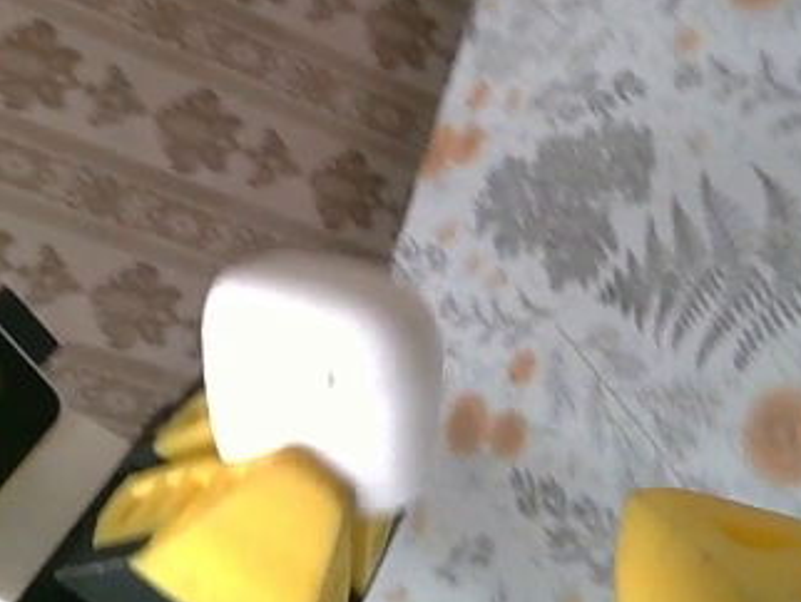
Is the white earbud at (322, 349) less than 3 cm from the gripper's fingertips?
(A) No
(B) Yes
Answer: A
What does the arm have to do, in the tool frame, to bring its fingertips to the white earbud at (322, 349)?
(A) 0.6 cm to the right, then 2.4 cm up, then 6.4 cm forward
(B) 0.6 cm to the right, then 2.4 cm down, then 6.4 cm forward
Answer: B
